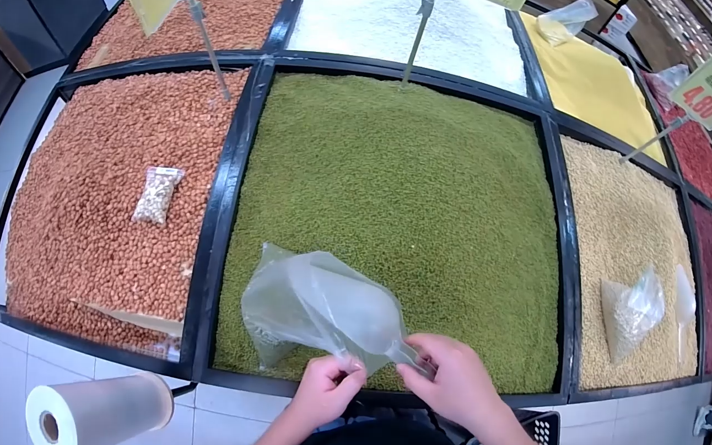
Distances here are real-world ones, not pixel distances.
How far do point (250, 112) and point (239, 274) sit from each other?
376mm

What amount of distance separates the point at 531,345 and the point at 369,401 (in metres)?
0.375

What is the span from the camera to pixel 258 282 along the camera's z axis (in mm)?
533

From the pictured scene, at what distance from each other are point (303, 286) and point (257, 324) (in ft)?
0.642

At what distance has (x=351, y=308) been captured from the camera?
0.399 metres

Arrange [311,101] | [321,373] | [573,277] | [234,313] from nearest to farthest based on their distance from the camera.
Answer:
1. [321,373]
2. [234,313]
3. [573,277]
4. [311,101]

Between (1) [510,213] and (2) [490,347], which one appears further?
(1) [510,213]

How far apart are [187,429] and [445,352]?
1.319m

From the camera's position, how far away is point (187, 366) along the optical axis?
20.79 inches

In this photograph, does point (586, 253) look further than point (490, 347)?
Yes

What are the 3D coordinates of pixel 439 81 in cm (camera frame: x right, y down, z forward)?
(21.5, -36.9, 80.8)

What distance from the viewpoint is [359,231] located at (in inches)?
24.69

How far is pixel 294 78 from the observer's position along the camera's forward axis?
81.5 centimetres

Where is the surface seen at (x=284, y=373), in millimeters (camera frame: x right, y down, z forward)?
(-132, 272, 567)

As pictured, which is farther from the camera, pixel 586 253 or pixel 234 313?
pixel 586 253

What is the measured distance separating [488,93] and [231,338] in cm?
86.1

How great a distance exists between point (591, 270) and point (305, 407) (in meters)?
0.768

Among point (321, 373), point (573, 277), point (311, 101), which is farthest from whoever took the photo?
point (311, 101)

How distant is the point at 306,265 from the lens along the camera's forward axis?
0.396m

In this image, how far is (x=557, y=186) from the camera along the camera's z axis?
754 mm

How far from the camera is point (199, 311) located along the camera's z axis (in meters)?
0.570

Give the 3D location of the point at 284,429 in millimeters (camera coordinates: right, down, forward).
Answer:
(-90, 258, 365)

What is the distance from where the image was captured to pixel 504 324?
64.4cm
